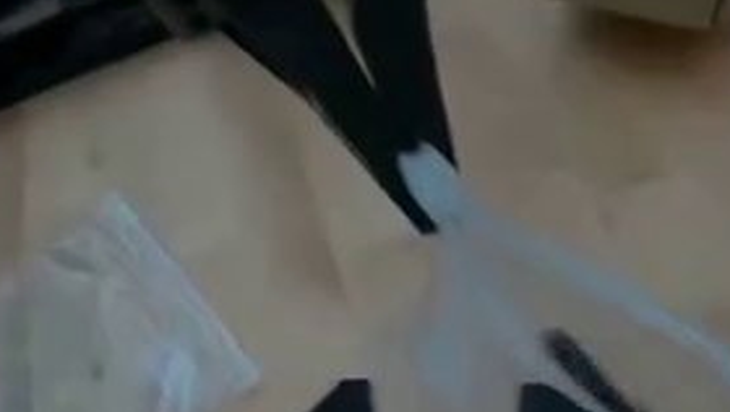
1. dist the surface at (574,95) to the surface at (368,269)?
About 150 mm.
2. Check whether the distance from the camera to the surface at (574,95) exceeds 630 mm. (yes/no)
No.
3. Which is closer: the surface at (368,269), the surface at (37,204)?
The surface at (368,269).
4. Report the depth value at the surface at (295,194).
About 471 mm.
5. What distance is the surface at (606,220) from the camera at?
About 414 mm.
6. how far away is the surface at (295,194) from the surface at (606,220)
About 166 mm.
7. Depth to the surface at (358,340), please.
About 405 mm.
